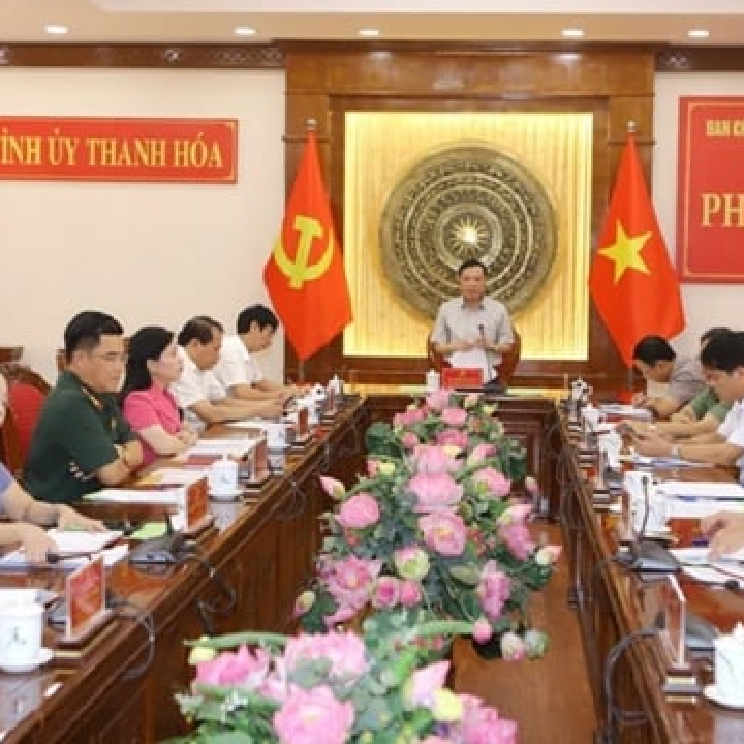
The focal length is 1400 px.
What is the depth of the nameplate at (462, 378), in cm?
664.1
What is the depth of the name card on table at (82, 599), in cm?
217.8
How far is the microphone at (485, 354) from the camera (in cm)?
704.3
